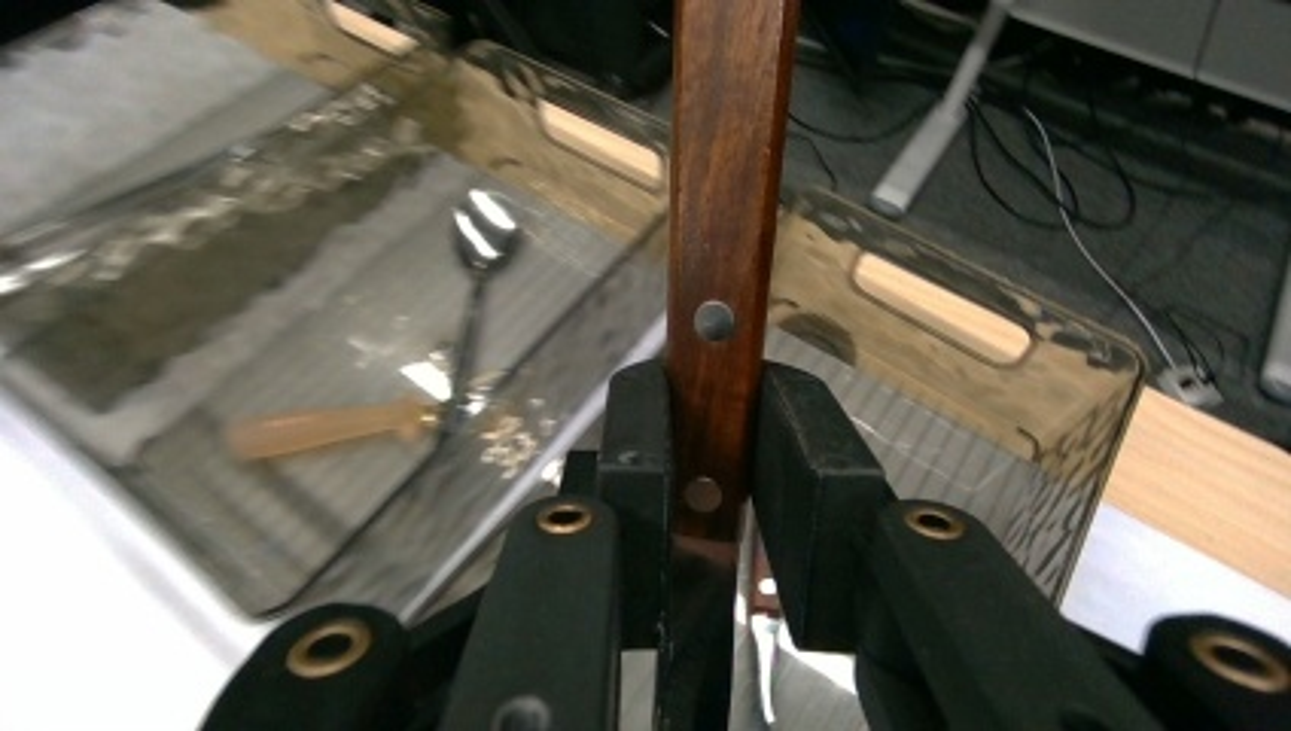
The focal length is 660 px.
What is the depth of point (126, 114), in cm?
38.7
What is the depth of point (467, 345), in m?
0.327
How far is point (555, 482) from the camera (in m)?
0.295
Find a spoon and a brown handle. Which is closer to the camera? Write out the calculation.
Spoon: at (485, 229), depth ≈ 37.1 cm
Brown handle: at (732, 56), depth ≈ 7.8 cm
Comparison: 7.8 < 37.1
Closer to the camera: brown handle
